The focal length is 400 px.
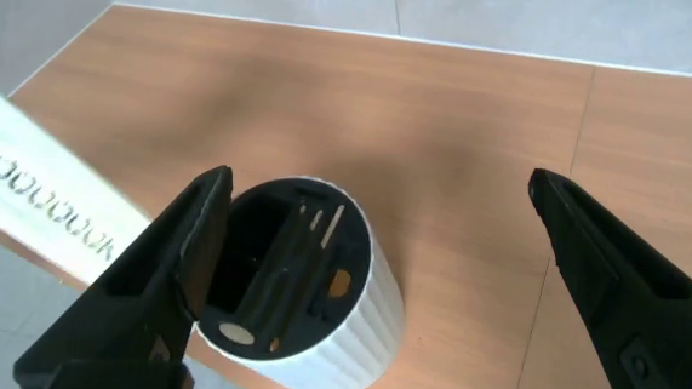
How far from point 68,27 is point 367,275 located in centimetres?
105.5

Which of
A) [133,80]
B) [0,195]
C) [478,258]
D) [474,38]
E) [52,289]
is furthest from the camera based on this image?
[52,289]

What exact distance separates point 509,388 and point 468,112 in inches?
14.87

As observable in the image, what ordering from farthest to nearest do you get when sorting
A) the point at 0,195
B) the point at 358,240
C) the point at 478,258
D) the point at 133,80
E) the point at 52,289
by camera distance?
the point at 52,289
the point at 133,80
the point at 478,258
the point at 358,240
the point at 0,195

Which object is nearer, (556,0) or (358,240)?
(358,240)

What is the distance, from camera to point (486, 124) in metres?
0.577

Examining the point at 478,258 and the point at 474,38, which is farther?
the point at 474,38

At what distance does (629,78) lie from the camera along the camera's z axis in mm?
575

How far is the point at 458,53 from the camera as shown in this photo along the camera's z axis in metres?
0.673

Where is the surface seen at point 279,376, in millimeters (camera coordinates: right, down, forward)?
(-48, 132, 291)

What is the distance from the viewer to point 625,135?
1.719ft

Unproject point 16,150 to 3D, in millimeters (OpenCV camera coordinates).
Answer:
(-138, -18, 169)

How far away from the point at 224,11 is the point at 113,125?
13.13 inches

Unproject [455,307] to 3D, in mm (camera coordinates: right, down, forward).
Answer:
(123, 127, 449)

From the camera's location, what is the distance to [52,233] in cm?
17.5

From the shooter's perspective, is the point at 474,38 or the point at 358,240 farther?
the point at 474,38

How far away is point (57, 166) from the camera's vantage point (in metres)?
0.174

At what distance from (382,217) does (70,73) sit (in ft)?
2.775

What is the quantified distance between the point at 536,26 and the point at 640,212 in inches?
12.12

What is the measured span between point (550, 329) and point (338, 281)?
0.270 metres

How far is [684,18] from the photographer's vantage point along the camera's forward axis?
49.6cm

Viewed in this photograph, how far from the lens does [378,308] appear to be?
12.34 inches

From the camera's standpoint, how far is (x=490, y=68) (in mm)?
637
